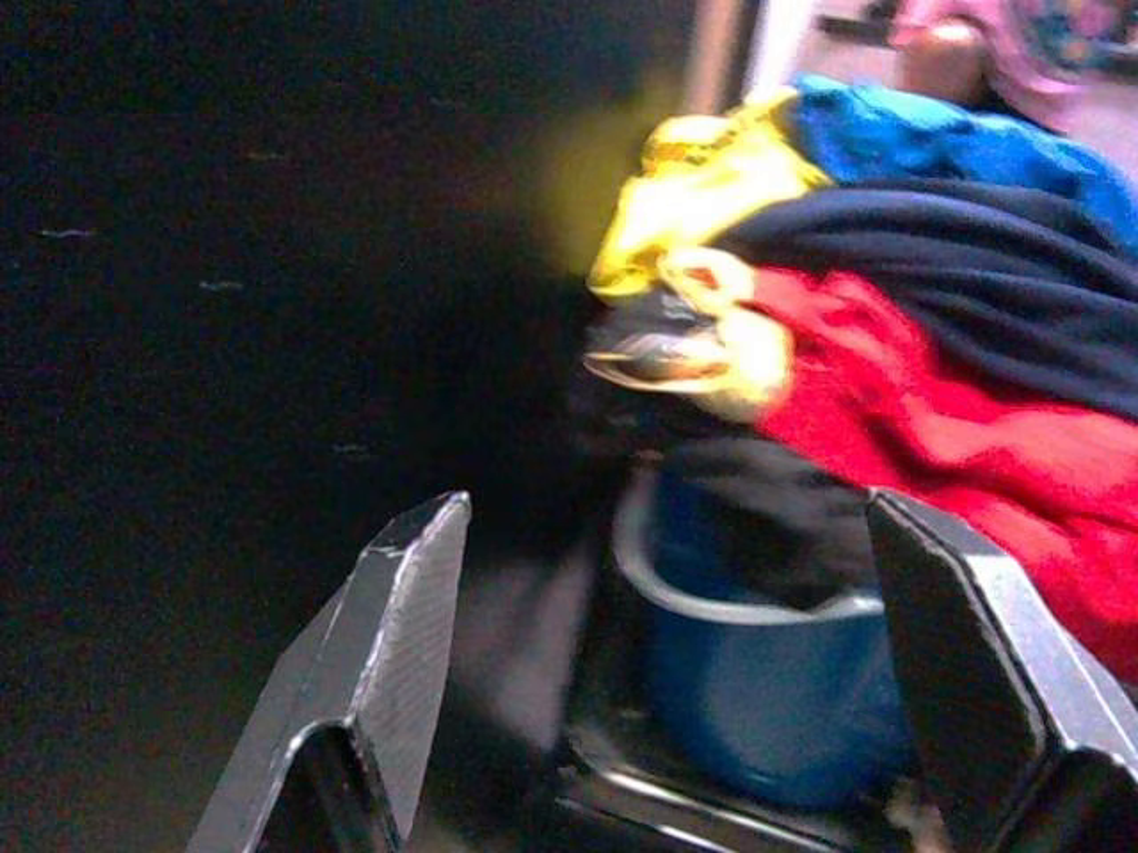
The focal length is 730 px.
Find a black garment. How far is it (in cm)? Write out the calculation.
Location: (788, 523)
Opposite edges: (738, 576), (804, 461)
Span in pixels = sqrt((804 - 738)**2 + (576 - 461)**2) = 133 px
True span ~ 6.0 cm
Depth = focal length * true span / span in pixels = 730 * 6.0 / 133 = 32.9 cm
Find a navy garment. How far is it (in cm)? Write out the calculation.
Location: (1025, 301)
Opposite edges: (928, 327), (976, 202)
Span in pixels = sqrt((976 - 928)**2 + (327 - 202)**2) = 134 px
True span ~ 7.8 cm
Depth = focal length * true span / span in pixels = 730 * 7.8 / 134 = 42.5 cm
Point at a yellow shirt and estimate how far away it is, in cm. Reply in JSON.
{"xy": [713, 169], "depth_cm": 54.9}
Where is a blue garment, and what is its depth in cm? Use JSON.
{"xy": [859, 132], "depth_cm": 50.0}
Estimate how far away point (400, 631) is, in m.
0.078
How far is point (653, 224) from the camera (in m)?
0.501
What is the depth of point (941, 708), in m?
0.084
